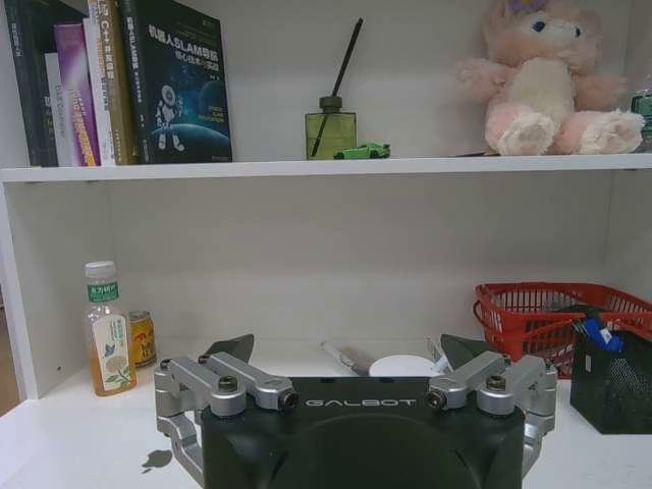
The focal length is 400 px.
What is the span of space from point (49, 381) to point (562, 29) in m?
0.960

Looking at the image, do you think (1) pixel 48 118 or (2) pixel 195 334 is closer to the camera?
(1) pixel 48 118

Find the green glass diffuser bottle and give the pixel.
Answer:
(330,130)

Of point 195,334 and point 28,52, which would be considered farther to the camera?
point 195,334

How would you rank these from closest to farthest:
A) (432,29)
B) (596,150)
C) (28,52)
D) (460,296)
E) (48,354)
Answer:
1. (596,150)
2. (28,52)
3. (48,354)
4. (432,29)
5. (460,296)

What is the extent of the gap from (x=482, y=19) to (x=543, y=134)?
0.984 feet

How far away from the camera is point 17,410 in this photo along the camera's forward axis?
578mm

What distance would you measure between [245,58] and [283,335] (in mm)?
534

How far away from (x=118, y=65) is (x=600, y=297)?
0.885 metres

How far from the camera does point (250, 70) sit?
72.7 centimetres

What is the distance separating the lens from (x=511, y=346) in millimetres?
624

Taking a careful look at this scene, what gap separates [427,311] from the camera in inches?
31.19

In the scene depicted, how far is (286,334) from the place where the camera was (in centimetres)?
81.8

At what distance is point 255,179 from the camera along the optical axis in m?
0.766

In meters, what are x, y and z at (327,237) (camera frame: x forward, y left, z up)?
(0.778, 0.000, 0.024)

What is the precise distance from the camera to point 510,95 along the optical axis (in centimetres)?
61.0

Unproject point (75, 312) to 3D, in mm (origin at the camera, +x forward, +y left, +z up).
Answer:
(688, 435, -107)

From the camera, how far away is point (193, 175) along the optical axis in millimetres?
378
